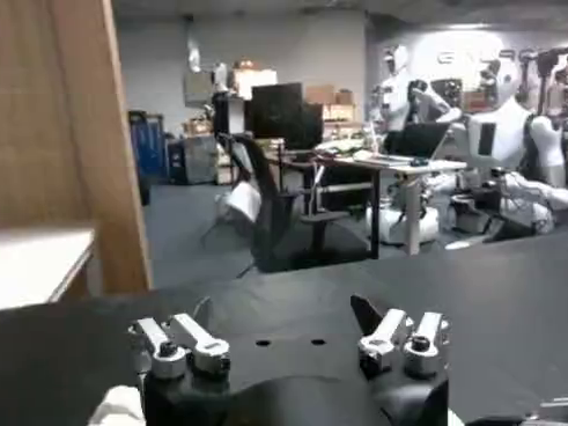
The z-distance from the camera to the spot at <127, 51> is 5878 millimeters.
From the viewpoint of this photo, the spot at <88, 215> is 1186 millimeters away.
The spot at <559, 399> is at a depth of 356 millimeters.
From the camera's viewpoint, the farther of the spot at <207, 236> and the spot at <435, 272> is the spot at <207, 236>.
The Euclidean distance from the spot at <435, 272> to the spot at <127, 51> measures 6476 millimeters.
In the real scene, the spot at <207, 236> and the spot at <111, 81> are separated by 2772 millimeters, point to point.
The camera sees the spot at <111, 81> at a depth of 935 millimeters.
Relative to the camera, the spot at <414, 196> sits at a depth of 1888 millimeters.
